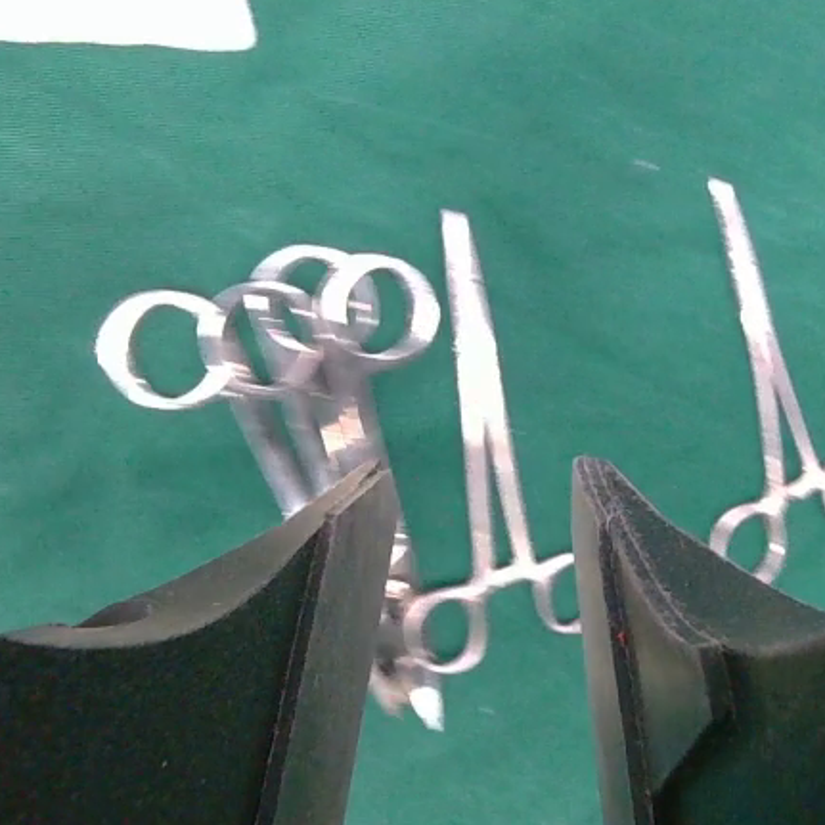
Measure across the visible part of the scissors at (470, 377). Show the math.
Real size ≈ 10.8 cm
Endpoints: (457, 214), (489, 597)
Size in pixels = √((489 − 457)² + (597 − 214)²) = 384 px
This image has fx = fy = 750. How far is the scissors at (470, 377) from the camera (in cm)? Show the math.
Depth = focal length × real size ÷ size in pixels = 750 × 10.8 ÷ 384 = 21.1 cm
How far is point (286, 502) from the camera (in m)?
0.193
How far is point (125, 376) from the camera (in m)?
0.175
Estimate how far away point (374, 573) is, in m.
0.126
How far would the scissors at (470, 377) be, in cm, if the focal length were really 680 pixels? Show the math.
Depth = focal length × real size ÷ size in pixels = 680 × 10.8 ÷ 384 = 19.1 cm
